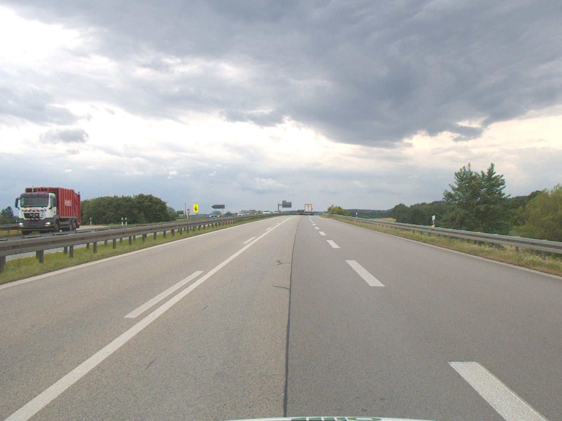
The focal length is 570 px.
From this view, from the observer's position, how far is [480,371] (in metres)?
5.33

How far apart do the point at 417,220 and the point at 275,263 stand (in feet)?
49.8

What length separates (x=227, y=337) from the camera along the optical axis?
6750 mm

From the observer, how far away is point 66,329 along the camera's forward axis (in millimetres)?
6963

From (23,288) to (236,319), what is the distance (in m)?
4.83

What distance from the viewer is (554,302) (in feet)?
30.5

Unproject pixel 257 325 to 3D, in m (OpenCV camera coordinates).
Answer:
(-0.29, 1.41, 7.31)

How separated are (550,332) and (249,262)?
10.1 meters

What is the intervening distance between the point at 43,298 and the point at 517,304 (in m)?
7.73

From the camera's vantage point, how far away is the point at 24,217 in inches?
1715

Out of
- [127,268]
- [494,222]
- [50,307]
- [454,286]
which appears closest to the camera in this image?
[50,307]

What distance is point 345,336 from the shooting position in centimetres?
670

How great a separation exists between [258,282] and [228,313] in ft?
11.6

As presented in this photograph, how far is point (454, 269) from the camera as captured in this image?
567 inches

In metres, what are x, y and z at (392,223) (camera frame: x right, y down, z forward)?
(8.03, 0.88, 40.32)

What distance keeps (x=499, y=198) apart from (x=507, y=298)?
35315 millimetres

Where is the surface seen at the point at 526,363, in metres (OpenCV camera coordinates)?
(2.46, 1.46, 5.59)

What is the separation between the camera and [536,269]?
47.8 feet

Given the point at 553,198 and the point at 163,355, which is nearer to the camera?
the point at 163,355

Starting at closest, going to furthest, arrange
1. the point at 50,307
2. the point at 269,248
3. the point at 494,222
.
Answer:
the point at 50,307 < the point at 269,248 < the point at 494,222

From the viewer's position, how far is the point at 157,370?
525 centimetres

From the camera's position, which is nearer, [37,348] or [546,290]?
[37,348]

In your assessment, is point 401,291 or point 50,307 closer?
point 50,307
